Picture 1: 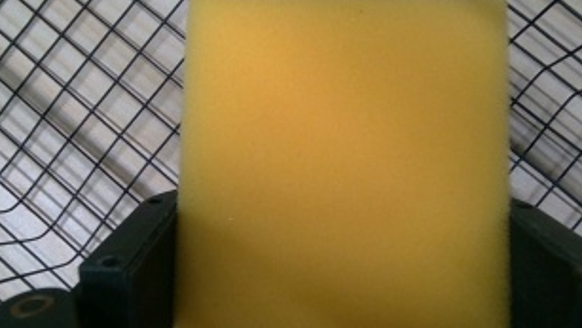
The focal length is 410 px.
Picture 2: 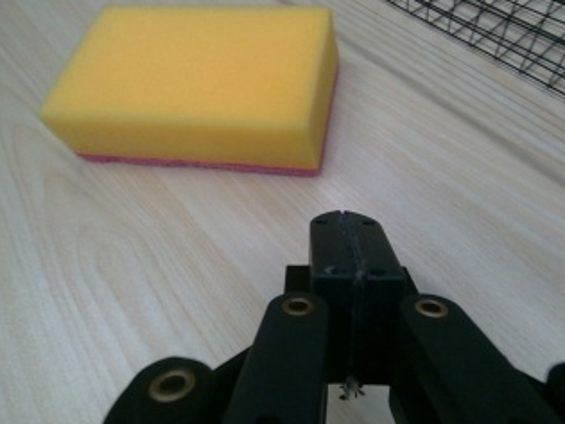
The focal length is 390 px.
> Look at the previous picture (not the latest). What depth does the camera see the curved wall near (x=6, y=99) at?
about 0.144 m
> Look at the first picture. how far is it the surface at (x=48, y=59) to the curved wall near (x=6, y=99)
about 0.020 m
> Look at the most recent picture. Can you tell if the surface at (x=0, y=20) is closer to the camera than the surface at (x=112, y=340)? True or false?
false
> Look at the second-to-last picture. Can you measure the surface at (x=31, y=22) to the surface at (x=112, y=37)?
about 0.030 m
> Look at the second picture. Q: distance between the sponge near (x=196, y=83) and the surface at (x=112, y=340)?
about 0.099 m
